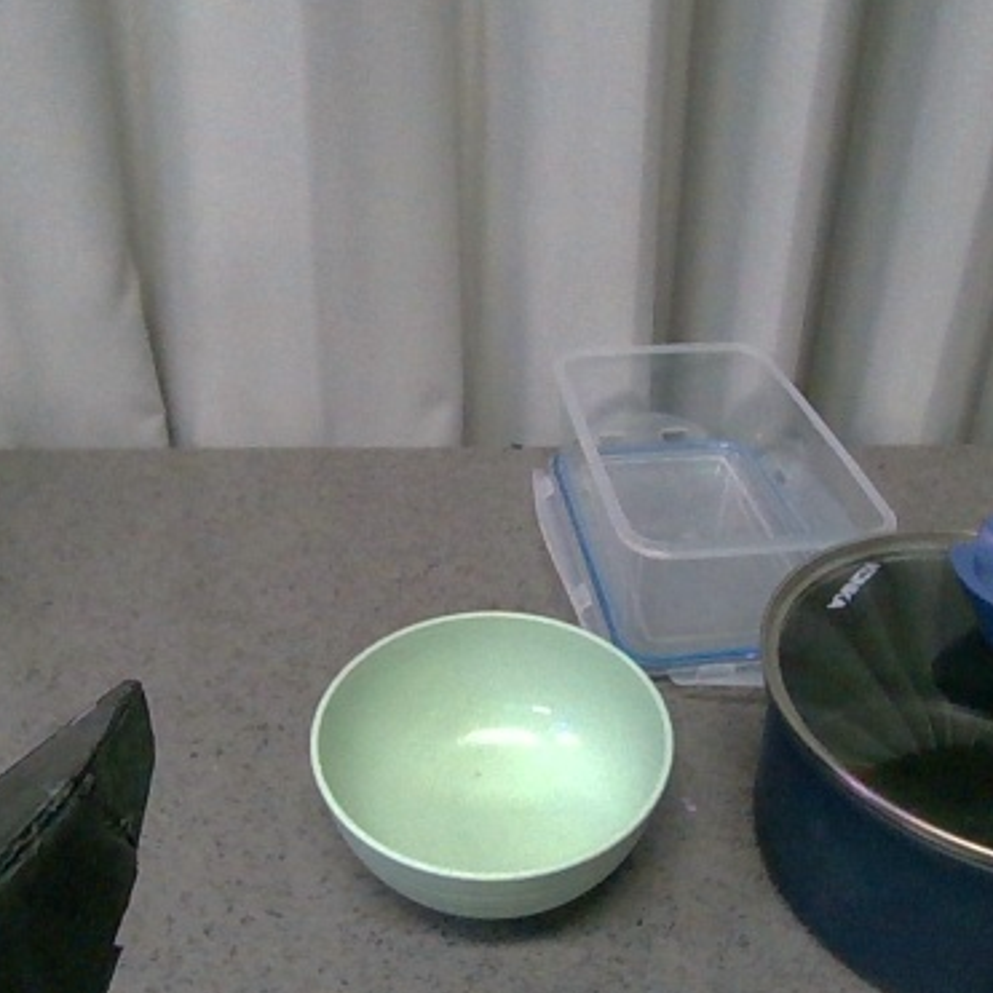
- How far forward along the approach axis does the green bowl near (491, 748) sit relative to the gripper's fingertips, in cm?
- 25.3 cm
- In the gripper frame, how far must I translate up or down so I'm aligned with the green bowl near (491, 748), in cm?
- down 25.6 cm
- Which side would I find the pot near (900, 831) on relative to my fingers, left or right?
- right
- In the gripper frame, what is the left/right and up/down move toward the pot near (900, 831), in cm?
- right 11.7 cm, down 18.5 cm
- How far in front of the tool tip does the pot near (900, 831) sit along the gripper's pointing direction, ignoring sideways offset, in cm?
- 14.6 cm
